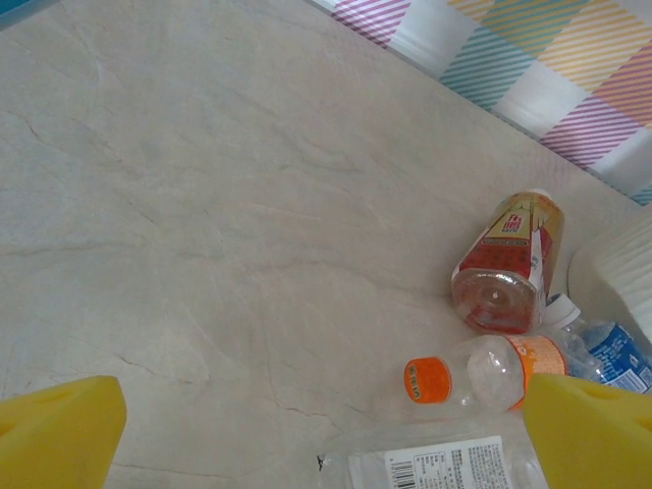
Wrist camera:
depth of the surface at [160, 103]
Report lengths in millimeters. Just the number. 349
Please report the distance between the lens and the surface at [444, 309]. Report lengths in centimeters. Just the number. 35.1
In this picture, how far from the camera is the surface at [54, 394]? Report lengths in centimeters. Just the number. 8.0
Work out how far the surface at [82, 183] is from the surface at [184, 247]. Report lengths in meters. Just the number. 0.087
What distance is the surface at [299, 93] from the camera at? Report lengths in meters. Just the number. 0.425
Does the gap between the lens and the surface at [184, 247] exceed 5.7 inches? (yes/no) Yes.
